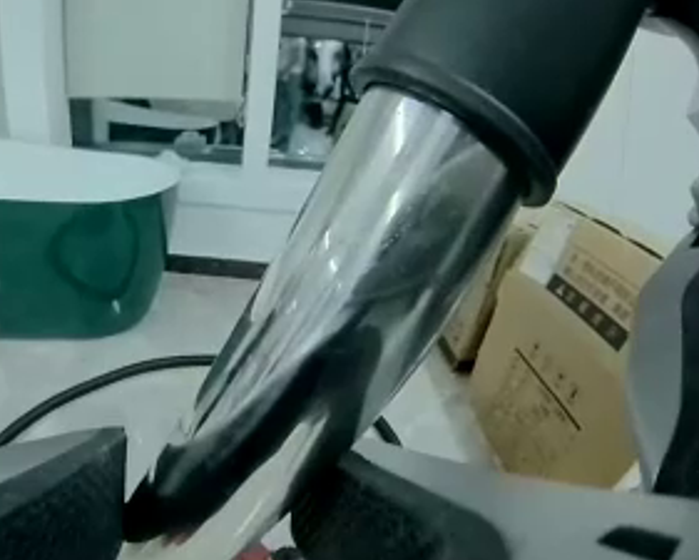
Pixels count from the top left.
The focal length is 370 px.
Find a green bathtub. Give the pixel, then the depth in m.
(6, 227), 0.662 m
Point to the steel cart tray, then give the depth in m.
I can't tell, because I don't see any steel cart tray.
